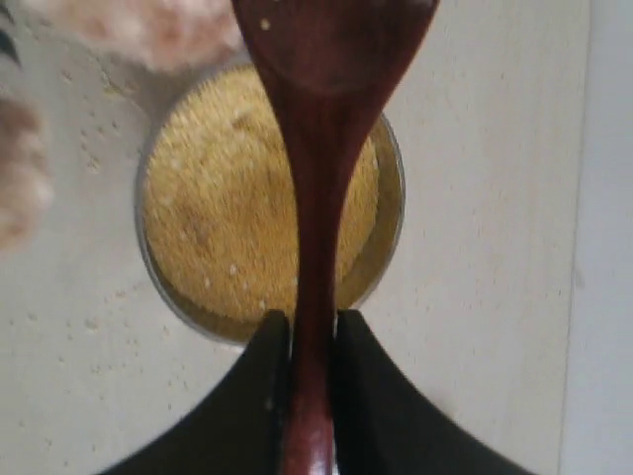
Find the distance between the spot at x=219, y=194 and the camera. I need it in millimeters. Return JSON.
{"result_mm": 241}
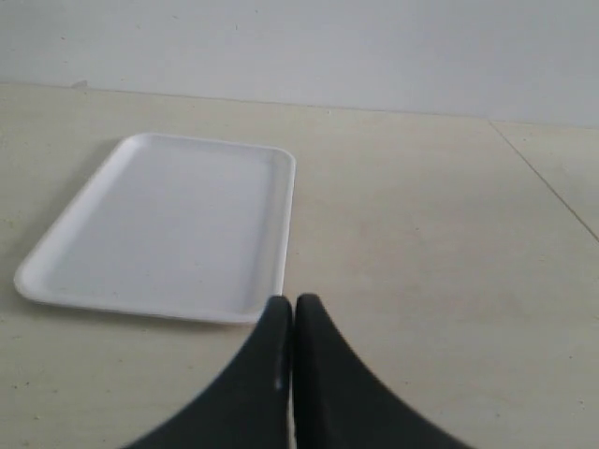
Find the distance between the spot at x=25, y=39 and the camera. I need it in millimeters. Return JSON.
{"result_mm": 597}
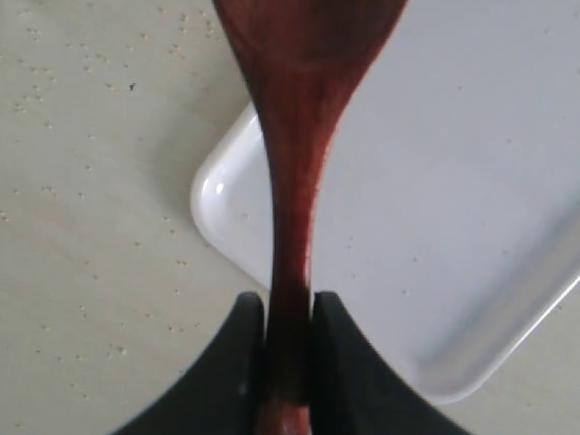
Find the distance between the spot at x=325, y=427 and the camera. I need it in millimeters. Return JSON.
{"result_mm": 94}
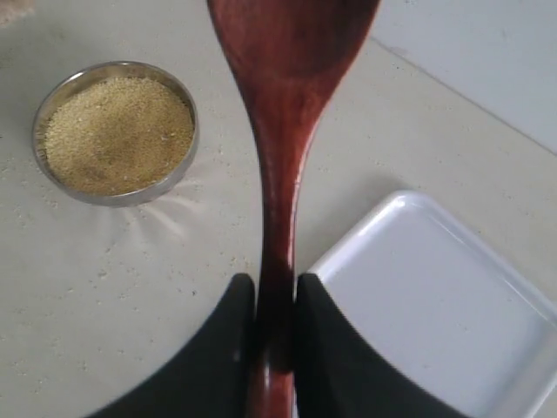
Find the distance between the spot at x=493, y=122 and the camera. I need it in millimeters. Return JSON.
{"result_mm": 466}
